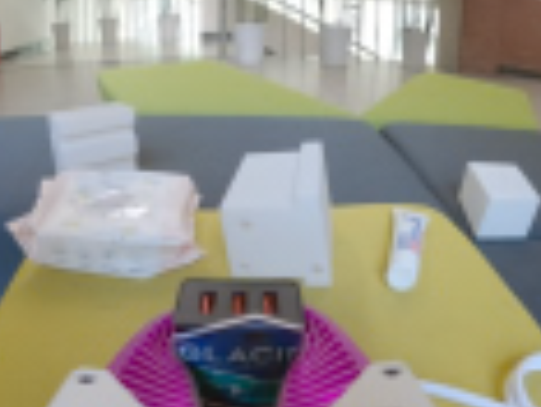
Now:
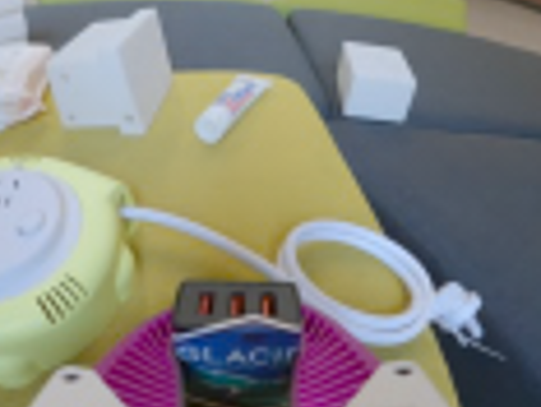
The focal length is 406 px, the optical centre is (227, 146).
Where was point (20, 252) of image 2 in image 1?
out of view
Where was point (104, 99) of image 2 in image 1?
[290, 249]
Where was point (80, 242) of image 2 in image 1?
out of view
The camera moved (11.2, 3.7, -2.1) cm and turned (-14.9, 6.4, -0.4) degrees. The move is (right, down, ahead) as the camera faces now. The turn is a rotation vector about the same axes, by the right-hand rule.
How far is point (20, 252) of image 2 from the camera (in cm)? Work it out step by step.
Match in image 1: out of view, so can't triangulate
Estimated depth ≈ 16.8 cm
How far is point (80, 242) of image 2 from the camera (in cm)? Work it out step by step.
Match in image 1: out of view, so can't triangulate
Estimated depth ≈ 18.8 cm
